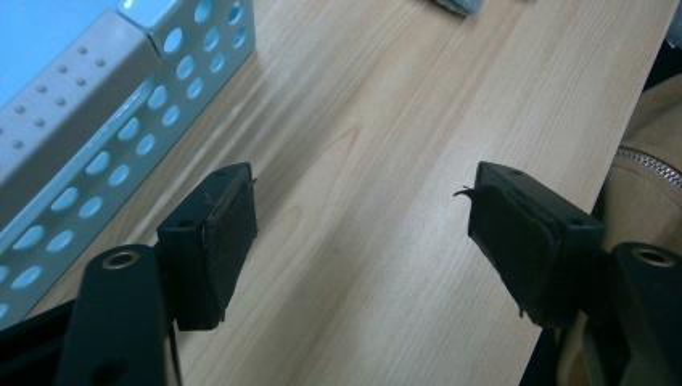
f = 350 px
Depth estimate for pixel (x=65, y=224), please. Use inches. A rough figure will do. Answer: roughly 5 in
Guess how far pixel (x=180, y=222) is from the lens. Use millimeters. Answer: roughly 72 mm
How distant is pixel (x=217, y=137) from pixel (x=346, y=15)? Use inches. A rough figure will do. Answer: roughly 4 in
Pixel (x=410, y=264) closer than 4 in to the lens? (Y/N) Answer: N
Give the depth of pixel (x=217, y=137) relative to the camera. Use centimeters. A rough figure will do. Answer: roughly 16 cm
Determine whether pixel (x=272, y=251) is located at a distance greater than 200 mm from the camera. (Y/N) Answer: N
